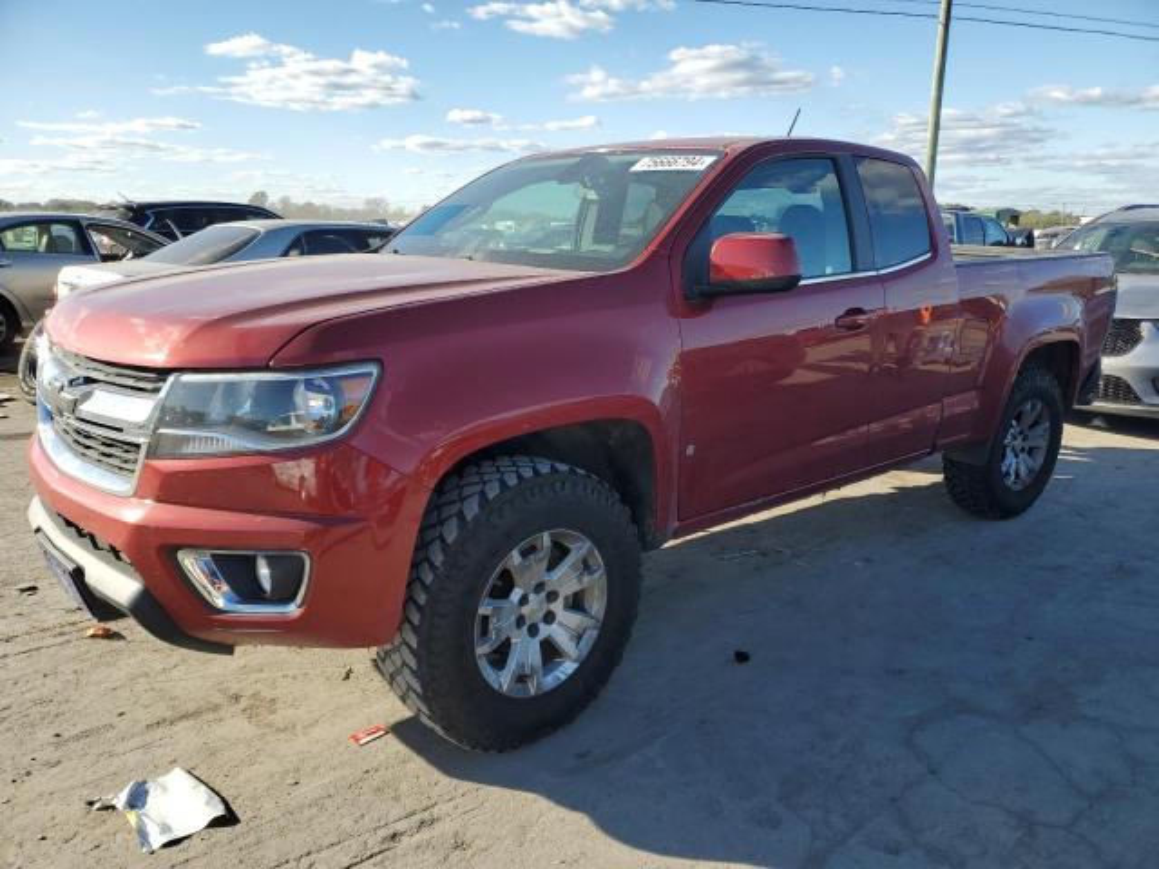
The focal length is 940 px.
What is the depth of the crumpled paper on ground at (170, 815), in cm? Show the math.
Endpoints: (137, 840), (224, 800)
True size: about 26.7 cm
Size in the image = sqrt((224 - 137)^2 + (840 - 800)^2) = 96 px
Distance from the camera = focal length * true size / size in the image = 940 * 26.7 / 96 = 261.4 cm
